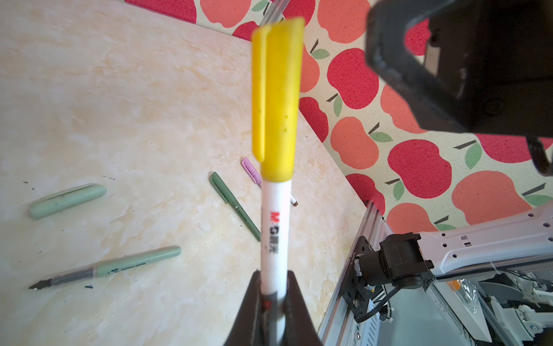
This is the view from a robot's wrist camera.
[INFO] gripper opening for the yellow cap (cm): 1.3
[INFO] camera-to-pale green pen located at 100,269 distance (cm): 19.3
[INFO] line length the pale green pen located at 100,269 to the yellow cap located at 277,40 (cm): 25.7
